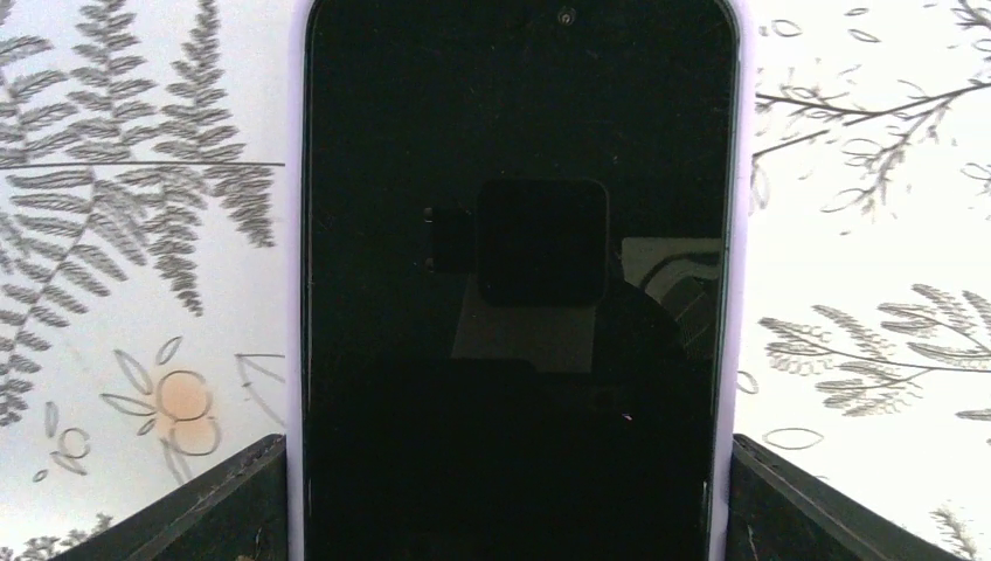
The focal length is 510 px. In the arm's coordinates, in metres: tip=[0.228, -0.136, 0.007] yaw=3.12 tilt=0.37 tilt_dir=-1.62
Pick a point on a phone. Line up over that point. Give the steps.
Phone: pixel (525, 172)
Where the gripper would land: (507, 462)
Gap right in the image ~ 0.004 m
Gap up in the image ~ 0.052 m
Image right, in the arm's axes = (cos(yaw), sin(yaw)) = (cos(3.12), sin(3.12)) = (-1.000, 0.022)
Image up, in the arm's axes = (-sin(yaw), cos(yaw)) = (-0.022, -1.000)
Move = gap right * image right + gap up * image up = 0.004 * (-1.000, 0.022) + 0.052 * (-0.022, -1.000) = (-0.005, -0.052) m
Goal = tip + move = (0.228, -0.136) + (-0.005, -0.052) = (0.223, -0.188) m
Length of the move = sqrt((-0.005)**2 + (-0.052)**2) = 0.052 m
Lined up to begin with (within 0.02 m)? 0.052 >= 0.02, so no
